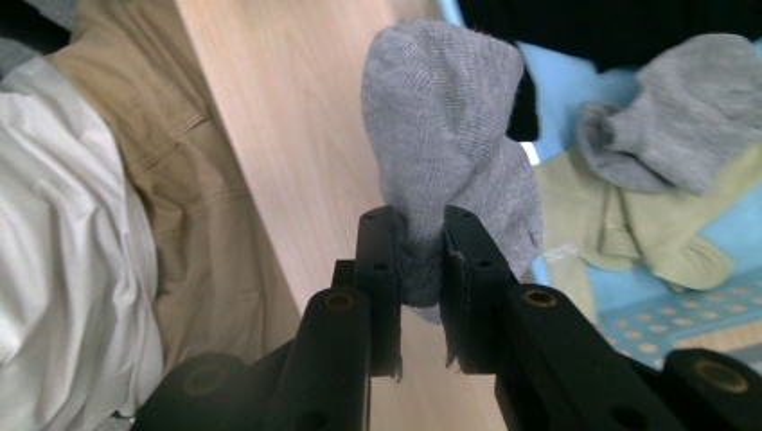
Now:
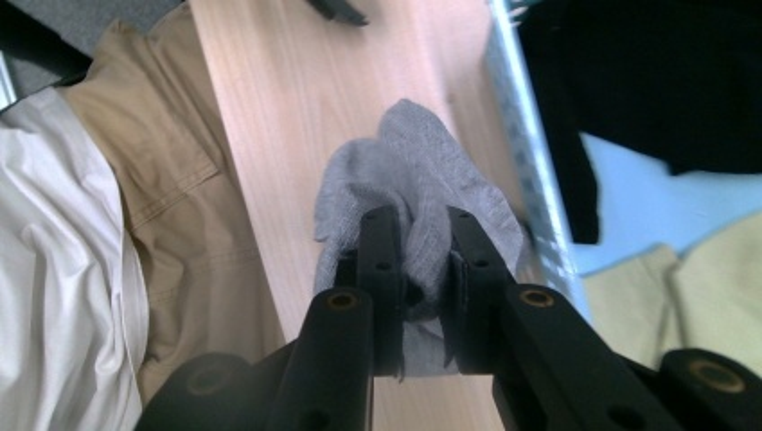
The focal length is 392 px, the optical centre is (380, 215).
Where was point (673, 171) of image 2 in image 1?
[599, 69]
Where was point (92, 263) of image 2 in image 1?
[98, 207]
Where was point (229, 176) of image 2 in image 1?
[214, 123]
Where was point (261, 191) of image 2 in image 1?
[242, 124]
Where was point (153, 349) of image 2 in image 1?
[163, 286]
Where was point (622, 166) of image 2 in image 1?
[555, 67]
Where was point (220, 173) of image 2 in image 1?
[205, 120]
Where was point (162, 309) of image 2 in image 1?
[167, 248]
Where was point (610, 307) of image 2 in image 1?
[552, 193]
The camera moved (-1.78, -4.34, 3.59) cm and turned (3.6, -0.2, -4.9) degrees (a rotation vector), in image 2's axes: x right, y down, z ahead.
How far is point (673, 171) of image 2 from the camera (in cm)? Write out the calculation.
Same point in image 1: (599, 69)
Lens distortion: small
Without the rotation = (599, 69) rotated by (-3.6, 0.2, 4.9) degrees = (607, 115)
Shift in x = 607 - 673 = -66 px
Pixels from centre = 607 - 380 = 227 px
Depth = (focal length * move right - pixels from centre * move ahead) / shift = (392 * (-1.78) - 227 * 3.59) / (-66) = (-697.76 - 814.93) / (-66) = -1512.69 / (-66) = 22.9 cm
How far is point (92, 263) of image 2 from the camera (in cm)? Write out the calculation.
Same point in image 1: (98, 207)
Lens distortion: small
Without the rotation = (98, 207) rotated by (-3.6, 0.2, 4.9) degrees = (101, 208)
Shift in y = 208 - 263 = -55 px
Pixels from centre = 208 - 215 = -7 px
Depth = (focal length * move down - pixels from centre * move ahead) / shift = (392 * (-4.34) - (-7) * 3.59) / (-55) = (-1701.28 - (-25.13)) / (-55) = -1676.15 / (-55) = 30.5 cm
